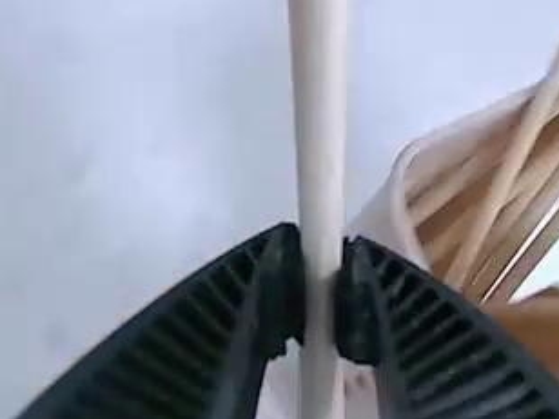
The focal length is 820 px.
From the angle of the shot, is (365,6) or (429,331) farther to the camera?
(365,6)

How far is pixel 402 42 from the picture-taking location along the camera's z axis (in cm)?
40.6

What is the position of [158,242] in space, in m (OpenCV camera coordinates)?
(-0.049, 0.013, 0.344)

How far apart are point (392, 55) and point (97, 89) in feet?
0.472

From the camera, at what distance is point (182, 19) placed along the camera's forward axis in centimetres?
38.1

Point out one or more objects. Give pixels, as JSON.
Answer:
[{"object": "cream basket", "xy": [441, 182]}]

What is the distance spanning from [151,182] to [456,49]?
173mm

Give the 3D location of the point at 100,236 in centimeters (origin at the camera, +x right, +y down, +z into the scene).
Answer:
(-7.1, 1.0, 33.9)

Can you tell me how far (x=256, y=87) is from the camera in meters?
0.378

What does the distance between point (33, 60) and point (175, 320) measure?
0.896 feet

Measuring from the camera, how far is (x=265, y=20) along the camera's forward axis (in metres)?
0.392

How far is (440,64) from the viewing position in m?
0.407

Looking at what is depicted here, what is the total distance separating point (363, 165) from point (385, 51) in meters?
0.065

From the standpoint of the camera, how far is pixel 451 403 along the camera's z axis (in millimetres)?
95

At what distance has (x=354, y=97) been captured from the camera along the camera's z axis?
39.0cm

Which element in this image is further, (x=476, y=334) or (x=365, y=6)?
(x=365, y=6)

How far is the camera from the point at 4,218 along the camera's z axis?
333 mm
